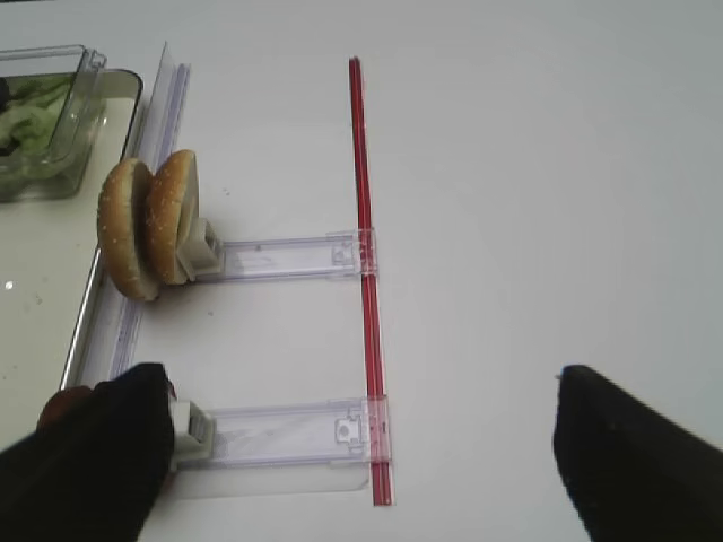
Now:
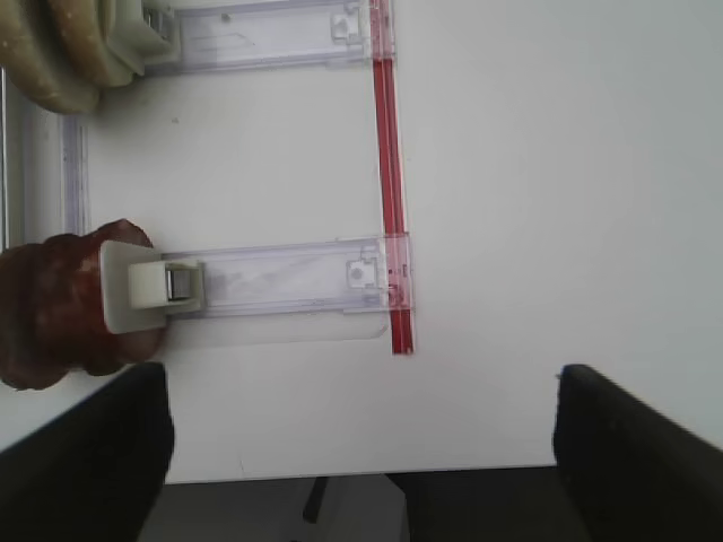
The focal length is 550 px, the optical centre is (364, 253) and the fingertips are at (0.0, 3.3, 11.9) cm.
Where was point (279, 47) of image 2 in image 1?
[294, 266]
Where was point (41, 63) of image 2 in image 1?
[134, 254]
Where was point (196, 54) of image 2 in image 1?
[233, 269]
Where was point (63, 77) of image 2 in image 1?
[142, 269]
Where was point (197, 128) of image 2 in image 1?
[226, 318]
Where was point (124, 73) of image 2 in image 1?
[182, 276]
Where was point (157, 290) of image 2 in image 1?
[182, 420]
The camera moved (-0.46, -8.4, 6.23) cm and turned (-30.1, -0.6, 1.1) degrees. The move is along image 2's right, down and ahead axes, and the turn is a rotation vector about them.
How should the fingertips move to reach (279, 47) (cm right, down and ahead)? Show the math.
Match in image 1: (294, 266)
Lens distortion: small
Corrected for the turn = (294, 266) rotated by (30.1, 0.6, -1.1) degrees = (288, -47)
Shift in y = -47 - 47 = -94 px
Pixels from centre = -47 - 253 = -300 px
Depth = (focal length * move down - pixels from centre * move ahead) / shift = (550 * (-8.4) - (-300) * 6.23) / (-94) = (-4620 - (-1869)) / (-94) = -2751 / (-94) = 29.3 cm
Right of the camera = (x - centre x) * depth / focal length = (279 - 364) * 29.3 / 550 = -4.5 cm
Down from the camera = (y - centre y) * depth / focal length = (47 - 253) * 29.3 / 550 = -11.0 cm
From the fingertips = (right, down, depth) - fingertips = (-4.5, -11.0, 29.3) - (0.0, 3.3, 11.9) = (-4.5, -14.3, 17.4) cm
Is that point where the fingertips would close? no
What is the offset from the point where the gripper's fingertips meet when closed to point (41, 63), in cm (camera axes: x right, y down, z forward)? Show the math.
Match in image 1: (134, 254)
Lens distortion: small
Corrected for the turn = (134, 254) rotated by (30.1, 0.6, -1.1) degrees = (104, -58)
Shift in y = -58 - 63 = -121 px
Pixels from centre = -58 - 253 = -311 px
Depth = (focal length * move down - pixels from centre * move ahead) / shift = (550 * (-8.4) - (-311) * 6.23) / (-121) = (-4620 - (-1937.53)) / (-121) = -2682.47 / (-121) = 22.2 cm
Right of the camera = (x - centre x) * depth / focal length = (41 - 364) * 22.2 / 550 = -13.0 cm
Down from the camera = (y - centre y) * depth / focal length = (63 - 253) * 22.2 / 550 = -7.7 cm
From the fingertips = (right, down, depth) - fingertips = (-13.0, -7.7, 22.2) - (0.0, 3.3, 11.9) = (-13.0, -11.0, 10.3) cm
Is that point where the fingertips would close? no
